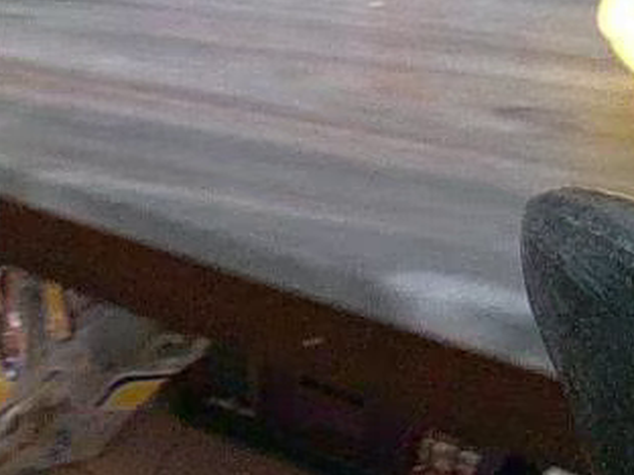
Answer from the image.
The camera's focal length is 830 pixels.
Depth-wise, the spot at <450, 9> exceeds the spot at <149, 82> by 9 centimeters.
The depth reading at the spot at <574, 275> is 9 centimeters.
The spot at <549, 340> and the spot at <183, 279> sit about 20 centimeters from each other.
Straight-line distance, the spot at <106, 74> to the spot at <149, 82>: 2 centimeters.
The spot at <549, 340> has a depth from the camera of 10 centimeters.
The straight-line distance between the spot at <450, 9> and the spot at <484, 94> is 9 centimeters.
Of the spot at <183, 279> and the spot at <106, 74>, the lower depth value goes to the spot at <183, 279>.
